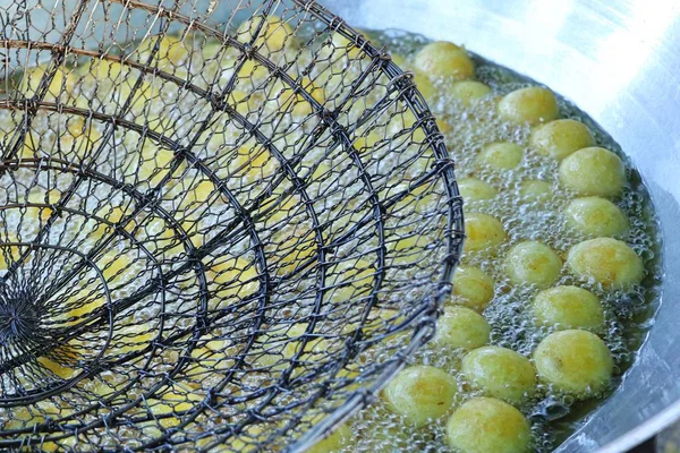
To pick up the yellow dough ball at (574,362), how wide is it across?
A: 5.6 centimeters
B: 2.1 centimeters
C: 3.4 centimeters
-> C: 3.4 centimeters
